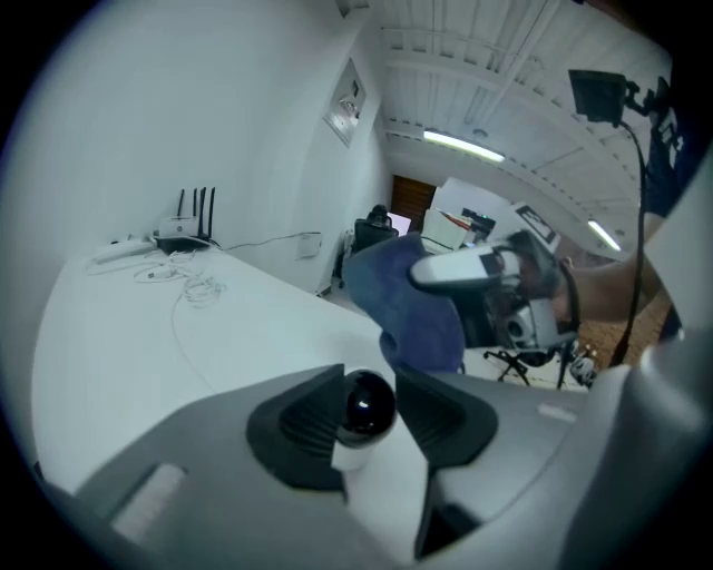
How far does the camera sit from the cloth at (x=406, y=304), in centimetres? 13.1 cm or so.
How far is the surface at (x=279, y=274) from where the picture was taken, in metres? Around 1.077 m.
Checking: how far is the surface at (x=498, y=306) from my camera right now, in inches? Maybe 5.3 in.
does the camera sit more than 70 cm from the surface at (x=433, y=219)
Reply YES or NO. YES
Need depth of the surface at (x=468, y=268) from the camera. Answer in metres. Roughly 0.120 m.
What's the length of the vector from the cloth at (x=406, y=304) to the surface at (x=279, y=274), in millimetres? They're about 1129 mm apart.
